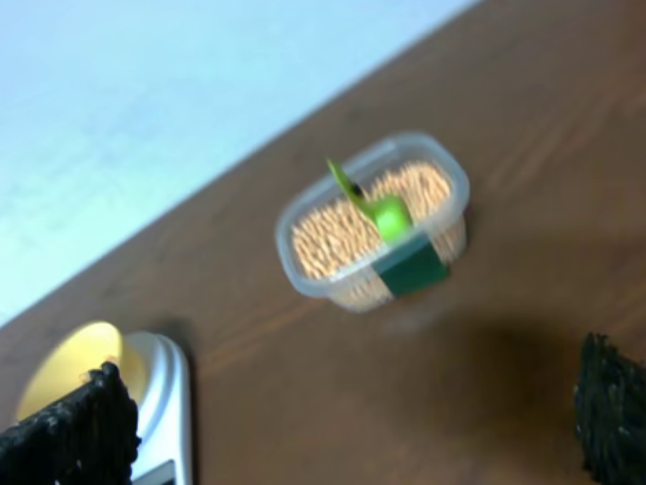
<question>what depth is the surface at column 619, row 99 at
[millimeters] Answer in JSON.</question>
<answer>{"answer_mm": 386}</answer>
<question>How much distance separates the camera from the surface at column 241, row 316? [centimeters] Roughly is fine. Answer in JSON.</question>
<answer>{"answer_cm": 47}</answer>
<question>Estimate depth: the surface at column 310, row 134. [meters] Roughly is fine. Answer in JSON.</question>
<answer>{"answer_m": 0.63}</answer>
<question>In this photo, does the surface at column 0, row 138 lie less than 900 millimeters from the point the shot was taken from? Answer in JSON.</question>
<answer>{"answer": true}</answer>
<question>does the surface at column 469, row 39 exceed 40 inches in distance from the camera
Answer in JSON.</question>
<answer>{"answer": false}</answer>
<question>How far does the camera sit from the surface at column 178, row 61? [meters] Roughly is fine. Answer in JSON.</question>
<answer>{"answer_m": 0.58}</answer>
